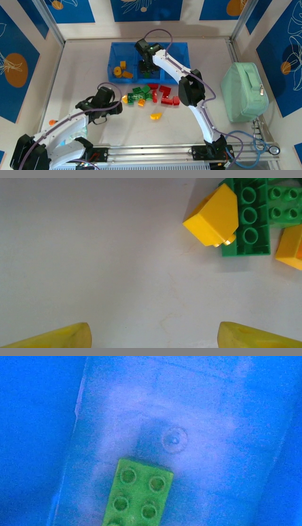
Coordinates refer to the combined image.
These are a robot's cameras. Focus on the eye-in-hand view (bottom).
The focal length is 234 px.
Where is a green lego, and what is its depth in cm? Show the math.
Position in the image: (133, 523)
Opposite edges: (105, 508), (159, 522)
Apparent size = √((159 − 105)² + (522 − 508)²) = 56 px
Actual size ≈ 3.1 cm
Distance from the camera = focal length × actual size ÷ apparent size = 234 × 3.1 ÷ 56 = 13.0 cm
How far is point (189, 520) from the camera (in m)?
0.15
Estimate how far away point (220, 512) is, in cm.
14.9
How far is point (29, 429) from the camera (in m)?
0.10
